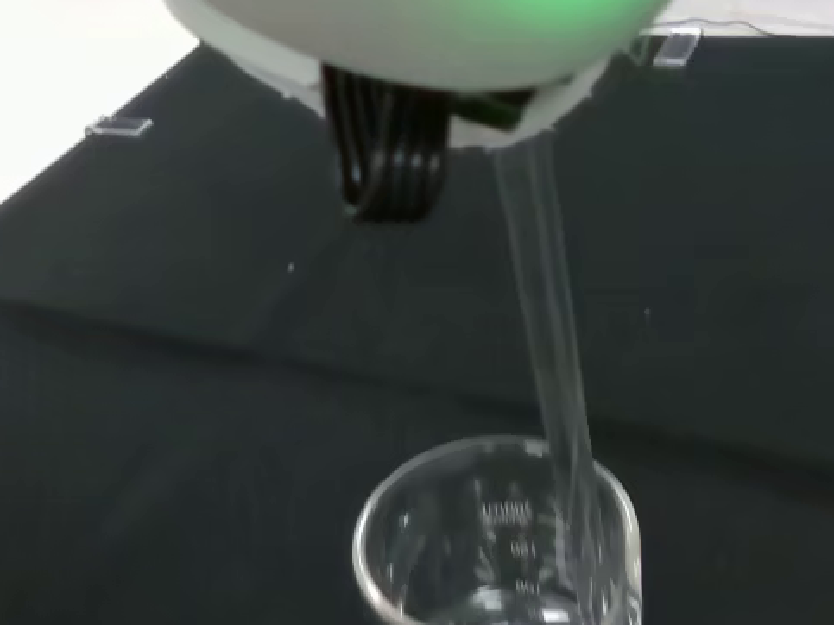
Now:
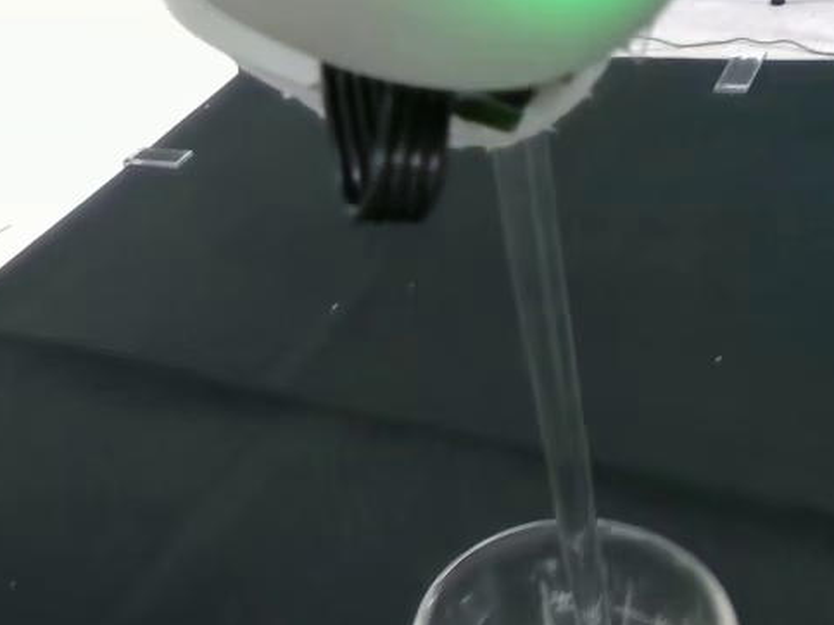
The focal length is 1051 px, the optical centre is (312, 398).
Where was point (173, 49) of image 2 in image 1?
[134, 23]
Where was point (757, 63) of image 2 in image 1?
[694, 38]
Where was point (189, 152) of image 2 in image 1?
[148, 121]
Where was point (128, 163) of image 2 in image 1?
[89, 132]
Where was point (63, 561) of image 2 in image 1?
[32, 505]
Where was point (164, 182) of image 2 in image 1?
[125, 150]
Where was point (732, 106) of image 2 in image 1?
[671, 78]
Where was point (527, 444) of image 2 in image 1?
[471, 392]
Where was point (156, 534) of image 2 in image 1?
[121, 478]
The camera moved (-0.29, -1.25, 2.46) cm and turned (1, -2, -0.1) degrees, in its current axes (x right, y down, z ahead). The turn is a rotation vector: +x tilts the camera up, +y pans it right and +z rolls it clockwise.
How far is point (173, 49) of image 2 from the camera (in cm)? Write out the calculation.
Same point in image 1: (134, 23)
Lens distortion: small
With the camera's turn undone = (134, 23) rotated by (-1, 2, 0.1) degrees = (173, 45)
Shift in y = 45 - 49 = -4 px, too small to triangulate
Depth by eye ≈ 295.5 cm
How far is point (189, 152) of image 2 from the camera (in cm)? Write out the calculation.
Same point in image 1: (148, 121)
Lens distortion: small
With the camera's turn undone = (148, 121) rotated by (-1, 2, 0.1) degrees = (186, 142)
Shift in y = 142 - 152 = -10 px
Pixels from centre = 142 - 398 = -256 px
Depth = (focal length · move down - pixels from centre · move ahead) / shift = (1051 · (-1.25) - (-256) · 2.46) / (-10) = (-1313.75 - (-629.76)) / (-10) = -683.99 / (-10) = 68.4 cm
